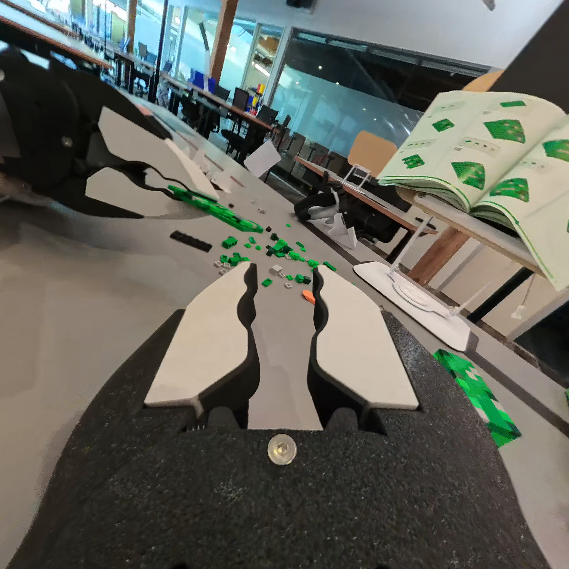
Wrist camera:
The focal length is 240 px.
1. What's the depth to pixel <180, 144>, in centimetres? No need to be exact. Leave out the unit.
80
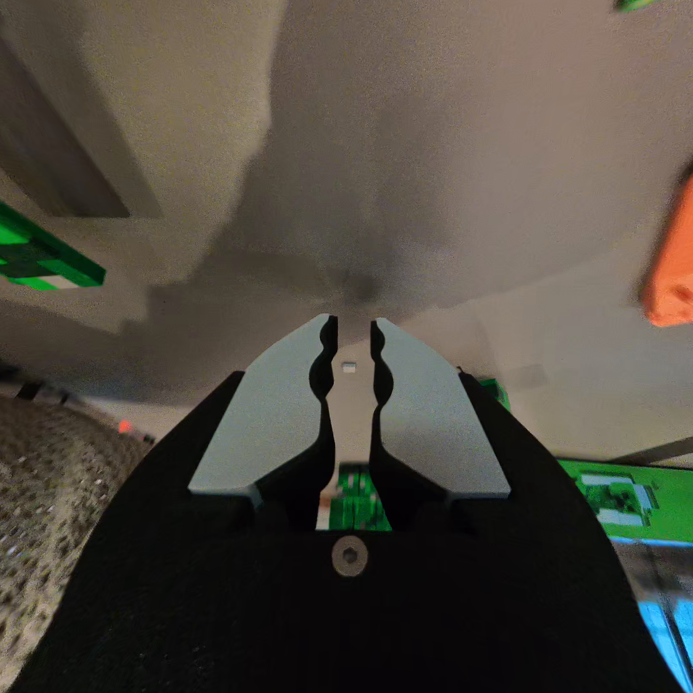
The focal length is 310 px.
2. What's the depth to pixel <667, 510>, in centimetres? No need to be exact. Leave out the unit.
34
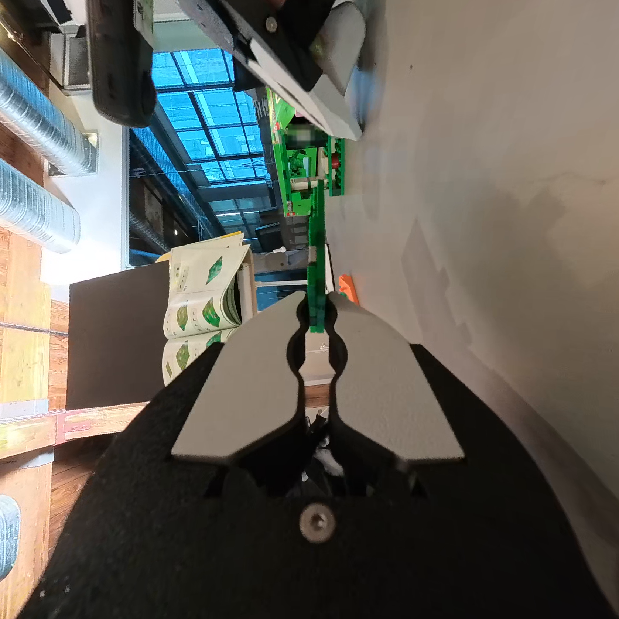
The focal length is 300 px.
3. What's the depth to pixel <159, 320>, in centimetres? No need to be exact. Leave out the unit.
62
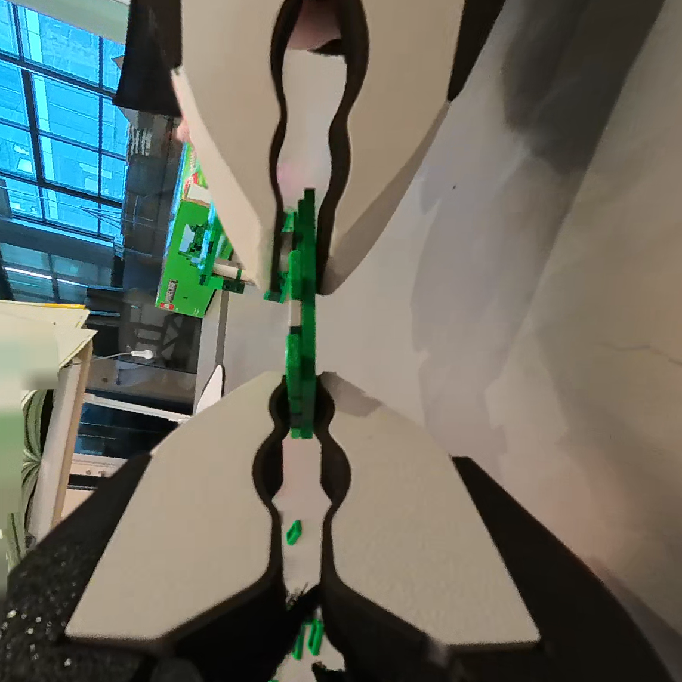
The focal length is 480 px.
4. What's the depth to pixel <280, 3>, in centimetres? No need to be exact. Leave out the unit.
12
